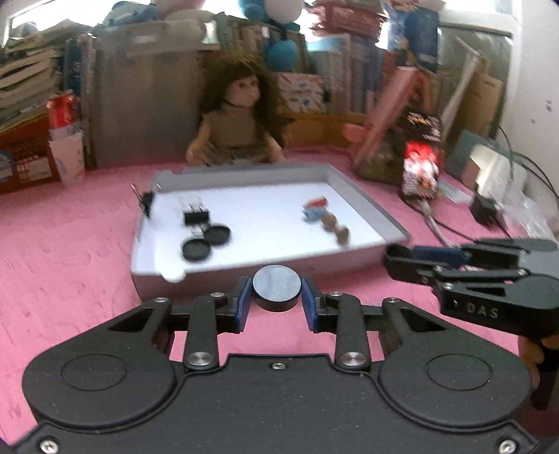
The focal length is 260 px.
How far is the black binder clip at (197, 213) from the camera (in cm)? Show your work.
Physical span ≈ 3.2 cm
Opposite edges: (183, 215), (209, 213)
Apparent span = √((209 − 183)² + (215 − 213)²) = 26 px
Depth = focal length × physical span / apparent span = 260 × 3.2 / 26 = 32.0 cm
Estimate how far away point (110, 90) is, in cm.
40.8
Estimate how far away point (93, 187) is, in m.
0.39
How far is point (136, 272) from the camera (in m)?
0.19
